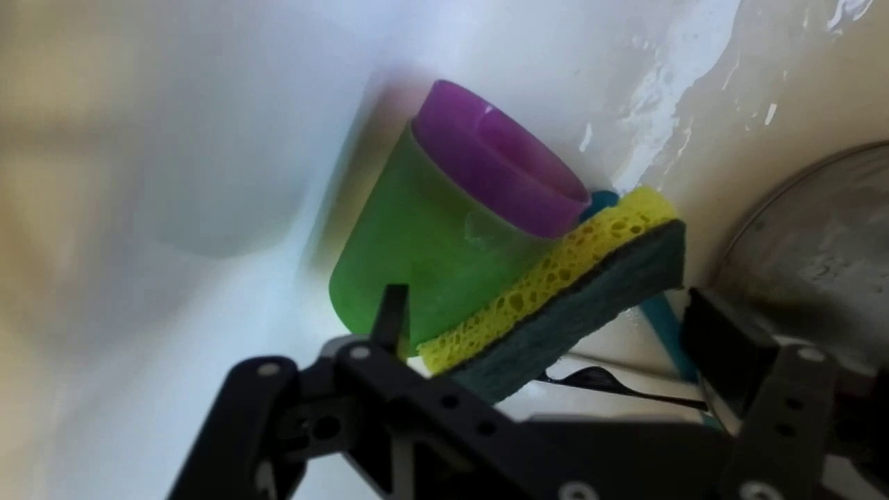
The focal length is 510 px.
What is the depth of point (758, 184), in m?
0.25
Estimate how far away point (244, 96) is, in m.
0.21
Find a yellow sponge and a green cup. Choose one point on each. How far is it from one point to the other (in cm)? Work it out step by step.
Yellow sponge: pixel (643, 210), depth ≈ 18.5 cm
Green cup: pixel (430, 242), depth ≈ 18.3 cm
Difference across the image ≈ 7.8 cm
Depth difference = 18.5 − 18.3 = 0.2 cm
Total distance = √(difference across the image² + depth difference²) = √(7.8² + 0.2²) = 7.8 cm
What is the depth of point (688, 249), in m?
0.26
